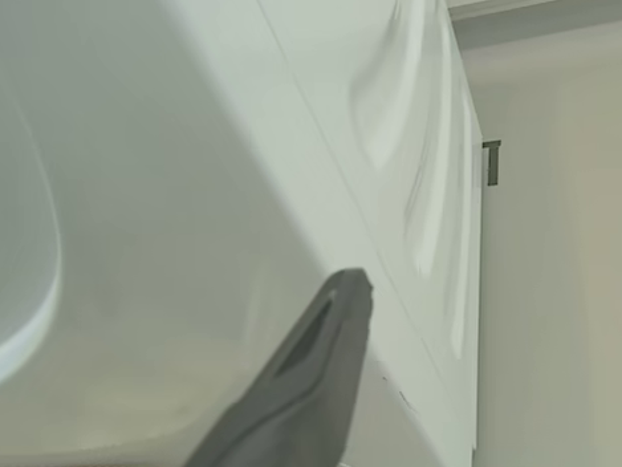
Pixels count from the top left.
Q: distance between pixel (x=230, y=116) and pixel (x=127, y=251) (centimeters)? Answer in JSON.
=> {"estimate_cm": 9.2}
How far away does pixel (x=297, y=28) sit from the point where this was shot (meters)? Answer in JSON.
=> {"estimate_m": 0.295}
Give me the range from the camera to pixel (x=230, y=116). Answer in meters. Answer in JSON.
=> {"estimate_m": 0.243}
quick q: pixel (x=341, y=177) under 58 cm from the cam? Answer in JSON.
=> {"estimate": true}
